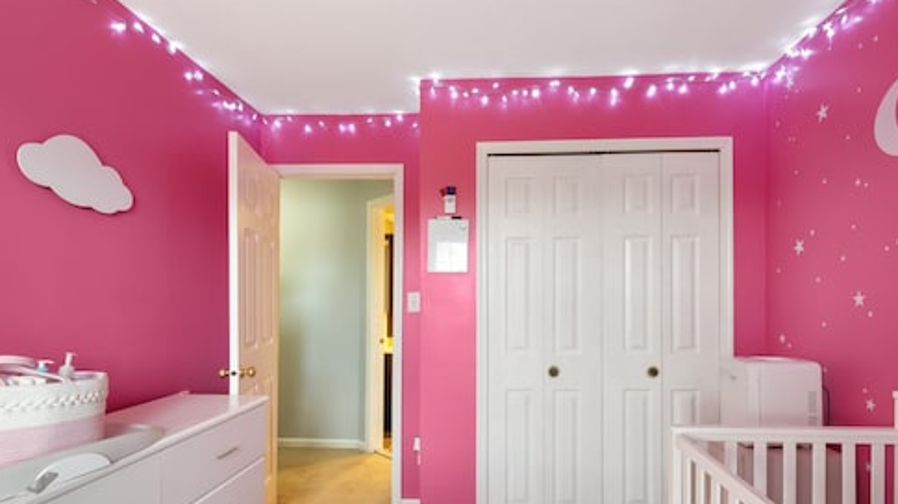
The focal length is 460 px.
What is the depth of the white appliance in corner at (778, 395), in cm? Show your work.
Edge pixels: (720, 391), (824, 391)
True size ≈ 40.6 cm
Apparent size = 824 − 720 = 104 px
Depth = focal length × true size ÷ apparent size = 460 × 40.6 ÷ 104 = 179.6 cm
